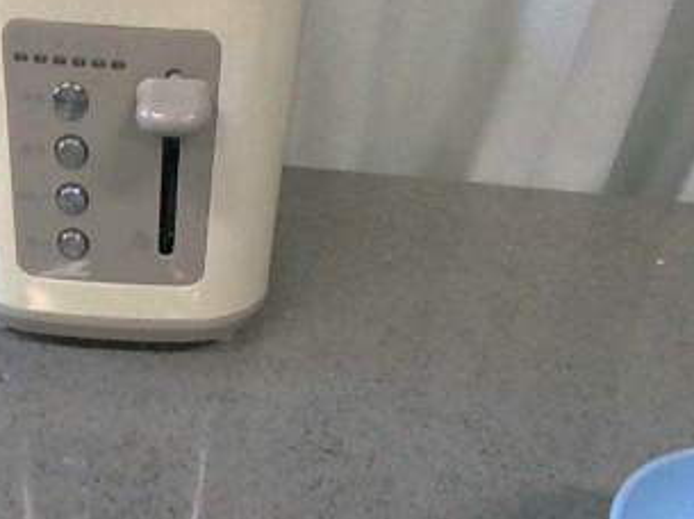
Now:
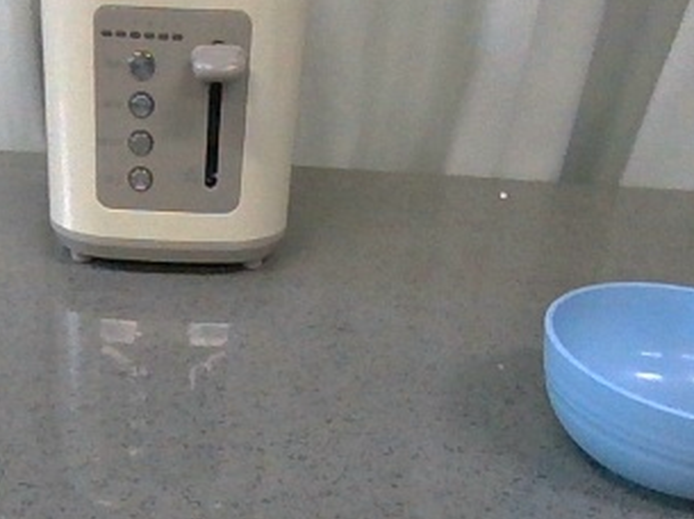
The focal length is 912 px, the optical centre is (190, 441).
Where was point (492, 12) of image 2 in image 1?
out of view
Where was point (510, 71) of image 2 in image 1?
[554, 65]
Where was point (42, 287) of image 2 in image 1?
out of view
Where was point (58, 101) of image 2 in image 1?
out of view
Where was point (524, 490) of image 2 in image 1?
out of view
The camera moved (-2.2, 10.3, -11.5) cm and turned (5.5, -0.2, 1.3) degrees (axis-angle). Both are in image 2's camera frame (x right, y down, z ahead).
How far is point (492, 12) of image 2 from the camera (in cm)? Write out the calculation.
Match in image 1: out of view, so can't triangulate
Depth by eye ≈ 69.4 cm
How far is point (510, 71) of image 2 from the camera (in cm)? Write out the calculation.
Match in image 1: (554, 65)
Lens distortion: small
Corrected for the turn = (554, 65) rotated by (-5.5, 0.2, -1.3) degrees = (538, 156)
Shift in y = 156 − 71 = 85 px
Pixels from centre = 156 − 441 = -285 px
Depth = (focal length × move down − pixels from centre × move ahead) / shift = (912 × 10.3 − (-285) × (-11.5)) / 85 = (9393.6 − 3277.5) / 85 = 6116.1 / 85 = 72.0 cm
